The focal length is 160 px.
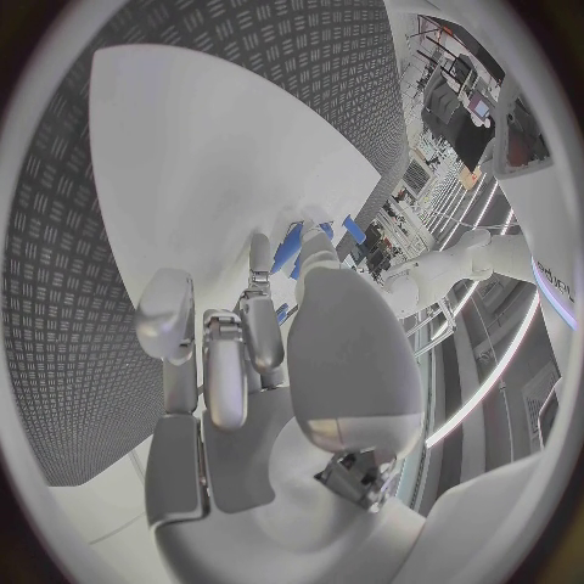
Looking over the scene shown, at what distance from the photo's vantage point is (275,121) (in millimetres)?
67

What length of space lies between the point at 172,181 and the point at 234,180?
33mm

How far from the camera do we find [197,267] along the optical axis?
0.097 metres

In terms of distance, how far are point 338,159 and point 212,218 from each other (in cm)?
12.4

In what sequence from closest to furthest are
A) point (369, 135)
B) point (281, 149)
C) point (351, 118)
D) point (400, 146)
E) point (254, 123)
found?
point (254, 123) → point (281, 149) → point (351, 118) → point (369, 135) → point (400, 146)

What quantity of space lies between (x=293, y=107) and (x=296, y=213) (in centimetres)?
7.9

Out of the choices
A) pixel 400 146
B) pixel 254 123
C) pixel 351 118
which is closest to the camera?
pixel 254 123

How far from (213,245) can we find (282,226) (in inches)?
2.59

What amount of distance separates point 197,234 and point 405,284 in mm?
421

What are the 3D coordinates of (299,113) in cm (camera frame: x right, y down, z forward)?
(0.8, -8.2, 7.3)

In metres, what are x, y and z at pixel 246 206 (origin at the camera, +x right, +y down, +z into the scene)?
(-0.025, -0.043, 0.095)

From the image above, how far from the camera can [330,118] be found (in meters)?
0.092

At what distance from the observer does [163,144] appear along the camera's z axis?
0.040 meters

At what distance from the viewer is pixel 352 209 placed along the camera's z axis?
0.262 meters

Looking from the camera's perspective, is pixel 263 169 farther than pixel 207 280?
No

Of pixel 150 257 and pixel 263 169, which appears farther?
pixel 263 169

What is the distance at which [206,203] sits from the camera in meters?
0.073

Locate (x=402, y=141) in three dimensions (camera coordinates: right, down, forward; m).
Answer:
(0.233, -0.242, 0.226)

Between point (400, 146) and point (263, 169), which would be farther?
point (400, 146)

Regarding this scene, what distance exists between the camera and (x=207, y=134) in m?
0.051

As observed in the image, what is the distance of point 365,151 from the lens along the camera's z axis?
16.1cm

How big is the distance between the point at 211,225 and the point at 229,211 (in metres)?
0.013

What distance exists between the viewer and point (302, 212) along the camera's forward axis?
5.83 inches
